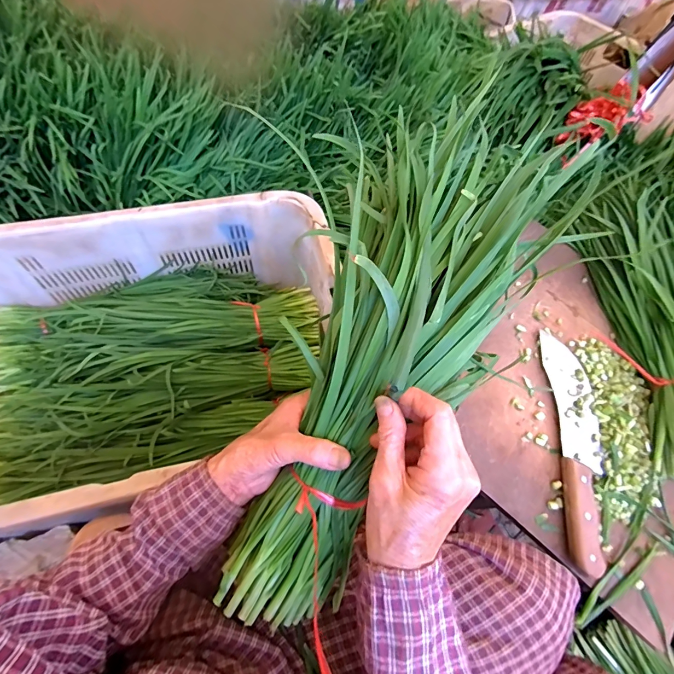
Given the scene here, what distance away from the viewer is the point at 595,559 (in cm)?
39.0

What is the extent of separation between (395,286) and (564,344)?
1.270ft

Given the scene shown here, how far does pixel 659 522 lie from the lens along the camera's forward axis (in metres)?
0.435

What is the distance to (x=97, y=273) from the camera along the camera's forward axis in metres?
0.709

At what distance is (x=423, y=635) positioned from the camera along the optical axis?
0.768ft

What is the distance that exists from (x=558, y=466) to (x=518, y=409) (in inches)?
3.14

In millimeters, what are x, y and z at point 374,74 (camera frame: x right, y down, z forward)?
(86, -603, 840)

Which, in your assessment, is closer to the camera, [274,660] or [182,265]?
[274,660]

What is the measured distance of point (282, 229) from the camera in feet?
2.354

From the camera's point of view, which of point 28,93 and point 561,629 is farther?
point 28,93

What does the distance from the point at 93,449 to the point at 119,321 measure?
0.695ft

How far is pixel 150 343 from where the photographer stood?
0.637 meters

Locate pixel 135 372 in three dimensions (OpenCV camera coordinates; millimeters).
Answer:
(-335, 59, 609)

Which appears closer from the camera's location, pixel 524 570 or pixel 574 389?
pixel 524 570

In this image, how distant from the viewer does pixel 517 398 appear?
487 millimetres

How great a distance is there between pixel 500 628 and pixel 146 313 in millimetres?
653

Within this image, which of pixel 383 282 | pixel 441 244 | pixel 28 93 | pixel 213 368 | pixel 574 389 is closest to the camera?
pixel 383 282

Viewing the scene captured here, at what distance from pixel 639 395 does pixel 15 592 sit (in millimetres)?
652

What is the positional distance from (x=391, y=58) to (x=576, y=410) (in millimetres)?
803

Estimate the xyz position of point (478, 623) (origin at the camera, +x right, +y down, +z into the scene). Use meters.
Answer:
(0.127, 0.257, 0.327)

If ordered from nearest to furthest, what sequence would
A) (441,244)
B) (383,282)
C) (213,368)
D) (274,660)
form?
(383,282) < (441,244) < (274,660) < (213,368)

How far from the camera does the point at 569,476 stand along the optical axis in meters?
0.438

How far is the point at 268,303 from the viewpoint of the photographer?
28.43 inches
